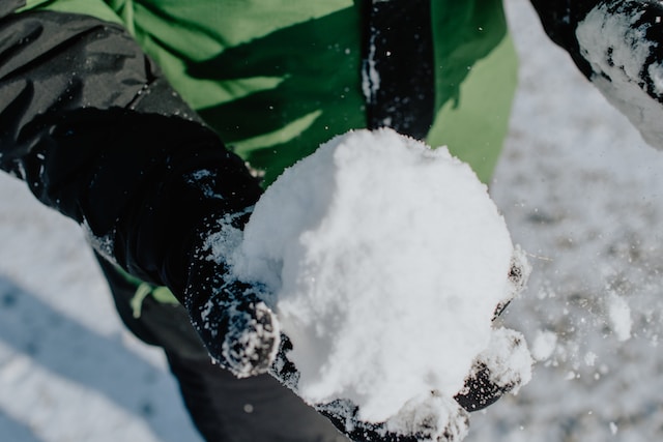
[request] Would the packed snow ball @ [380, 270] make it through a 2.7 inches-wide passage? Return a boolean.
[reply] False
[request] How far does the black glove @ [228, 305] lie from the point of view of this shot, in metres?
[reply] 0.492 metres
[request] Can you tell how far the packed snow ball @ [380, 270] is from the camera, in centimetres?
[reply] 49.3 centimetres
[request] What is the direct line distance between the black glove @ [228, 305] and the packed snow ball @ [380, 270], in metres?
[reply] 0.084 metres
